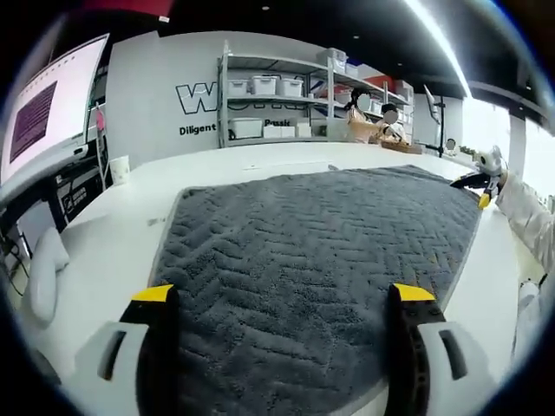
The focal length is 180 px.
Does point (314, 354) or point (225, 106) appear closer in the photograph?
point (314, 354)

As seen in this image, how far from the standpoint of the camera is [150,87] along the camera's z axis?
1.607 meters

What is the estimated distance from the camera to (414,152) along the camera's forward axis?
112.4 centimetres

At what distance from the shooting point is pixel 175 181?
38.0cm

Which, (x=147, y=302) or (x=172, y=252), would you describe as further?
(x=172, y=252)

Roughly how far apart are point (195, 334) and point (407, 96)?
554.2 centimetres

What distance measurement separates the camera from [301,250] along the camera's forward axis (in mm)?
154

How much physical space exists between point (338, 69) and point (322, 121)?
39.10 inches

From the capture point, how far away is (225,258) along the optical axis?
0.144 m

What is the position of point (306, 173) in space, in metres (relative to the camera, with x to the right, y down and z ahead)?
(0.057, -0.077, 0.400)

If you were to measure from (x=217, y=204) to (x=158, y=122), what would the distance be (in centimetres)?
257.2

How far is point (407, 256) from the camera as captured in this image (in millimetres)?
135

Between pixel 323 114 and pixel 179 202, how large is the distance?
3315mm

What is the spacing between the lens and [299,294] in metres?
0.112

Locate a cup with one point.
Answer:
(120,168)

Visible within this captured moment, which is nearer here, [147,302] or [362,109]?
[147,302]

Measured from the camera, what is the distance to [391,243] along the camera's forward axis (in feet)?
0.515

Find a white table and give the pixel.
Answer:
(104, 234)

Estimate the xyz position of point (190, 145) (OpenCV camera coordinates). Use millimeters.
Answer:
(-1286, -898, 2274)
